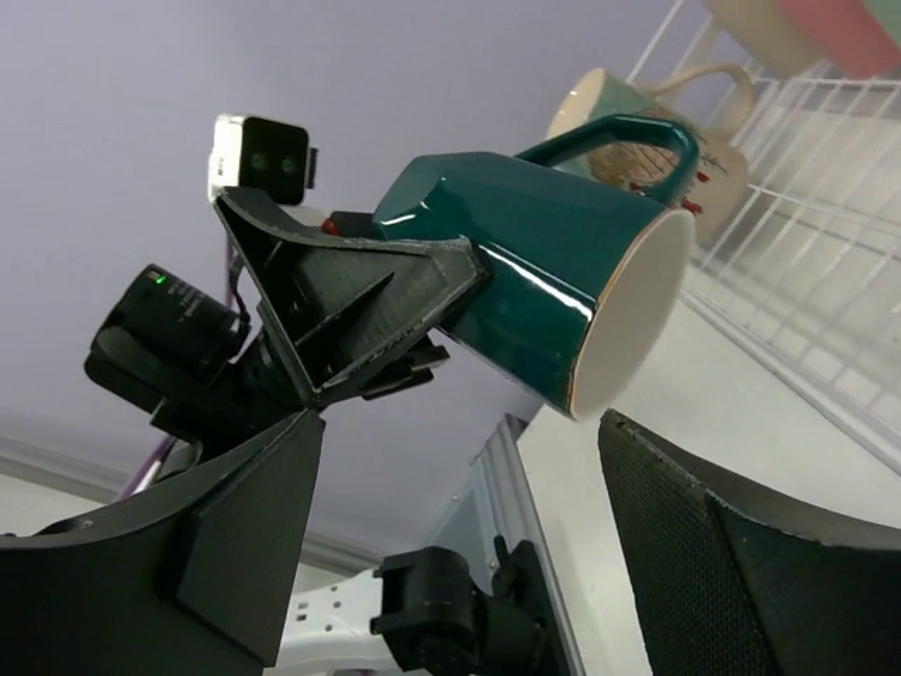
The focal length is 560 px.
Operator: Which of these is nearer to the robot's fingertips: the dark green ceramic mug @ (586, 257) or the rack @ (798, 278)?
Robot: dark green ceramic mug
